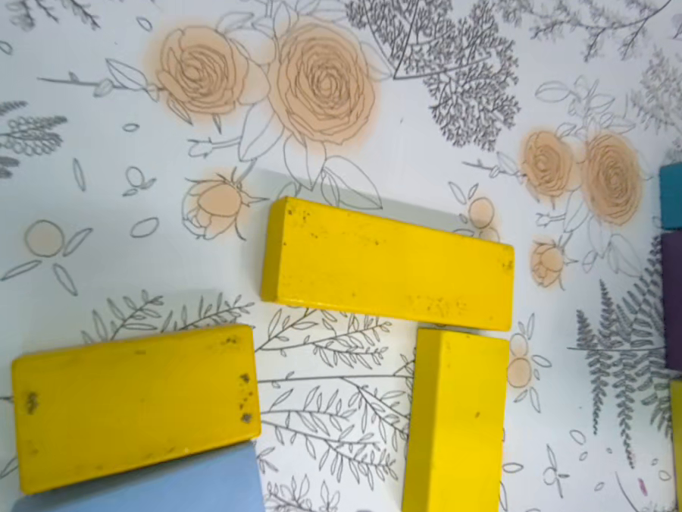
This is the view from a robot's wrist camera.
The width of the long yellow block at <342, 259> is three centimetres.
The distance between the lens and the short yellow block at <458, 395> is seventeen centimetres.
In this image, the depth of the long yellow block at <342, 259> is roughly sixteen centimetres.
